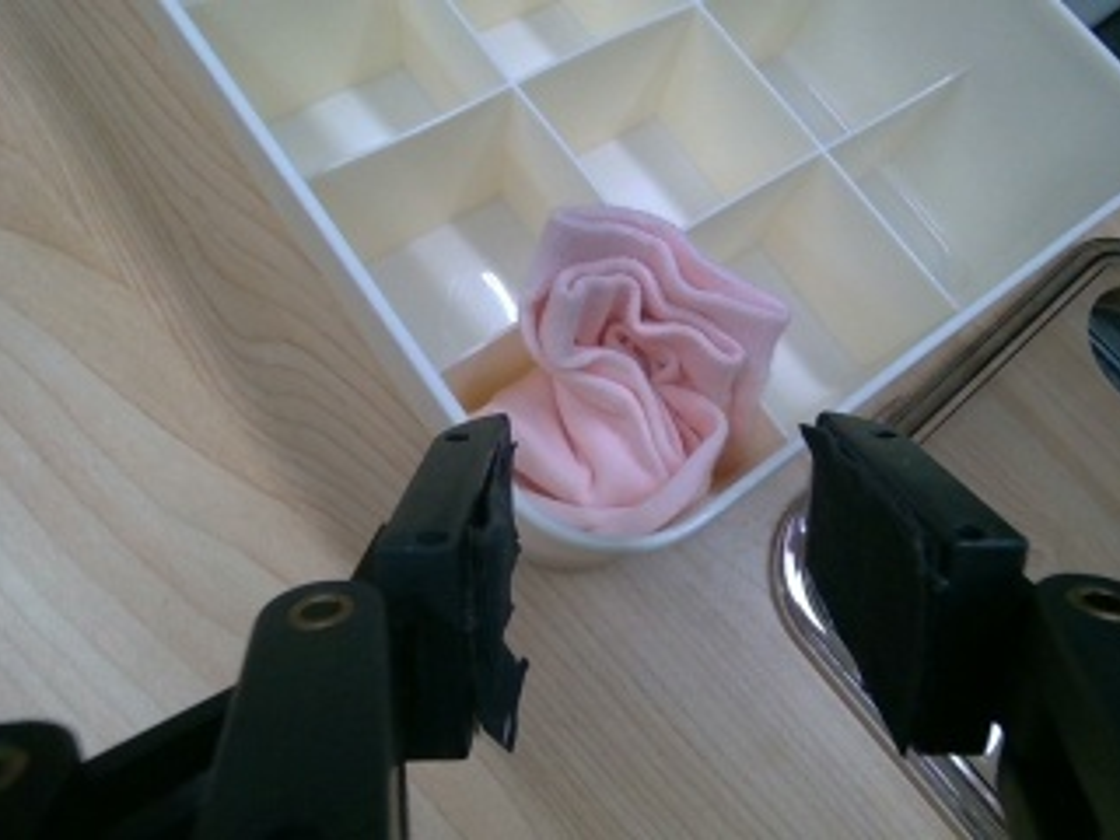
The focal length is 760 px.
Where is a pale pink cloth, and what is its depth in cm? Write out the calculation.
Position in the image: (652, 330)
Edge pixels: (524, 337), (747, 419)
Apparent span = sqrt((747 - 524)^2 + (419 - 337)^2) = 238 px
Actual span ≈ 5.6 cm
Distance = focal length * actual span / apparent span = 760 * 5.6 / 238 = 17.9 cm
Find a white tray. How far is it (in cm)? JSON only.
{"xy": [883, 148], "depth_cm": 24.2}
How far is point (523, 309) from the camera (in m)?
0.165
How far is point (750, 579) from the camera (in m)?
0.217
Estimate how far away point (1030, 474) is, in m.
0.244
